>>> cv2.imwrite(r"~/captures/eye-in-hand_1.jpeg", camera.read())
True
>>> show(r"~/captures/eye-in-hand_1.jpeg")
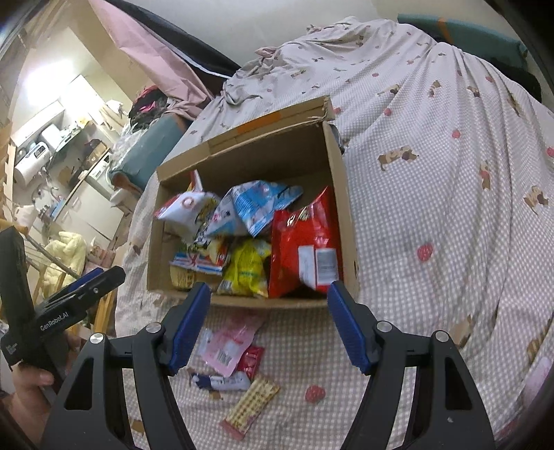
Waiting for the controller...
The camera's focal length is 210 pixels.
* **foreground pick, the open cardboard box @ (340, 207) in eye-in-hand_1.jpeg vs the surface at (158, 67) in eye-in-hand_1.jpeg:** the open cardboard box @ (340, 207) in eye-in-hand_1.jpeg
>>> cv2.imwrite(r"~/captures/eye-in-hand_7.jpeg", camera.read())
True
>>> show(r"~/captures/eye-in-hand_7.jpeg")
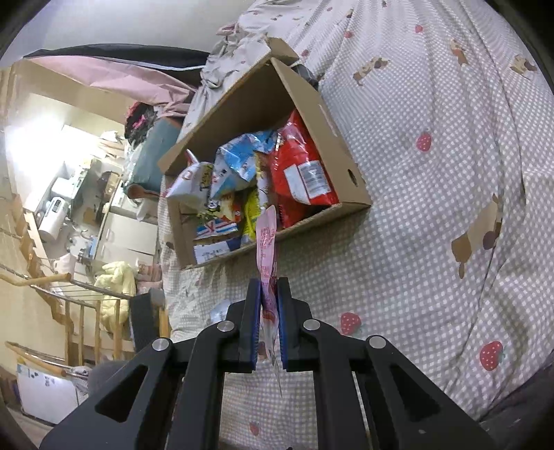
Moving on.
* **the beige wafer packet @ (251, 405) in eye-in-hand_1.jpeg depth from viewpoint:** 18.9 cm
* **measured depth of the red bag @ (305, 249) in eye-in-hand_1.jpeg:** 19.3 cm
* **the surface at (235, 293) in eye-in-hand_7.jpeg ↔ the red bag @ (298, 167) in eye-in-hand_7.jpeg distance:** 22.4 cm
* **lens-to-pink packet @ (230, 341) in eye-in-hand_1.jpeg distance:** 24.7 cm
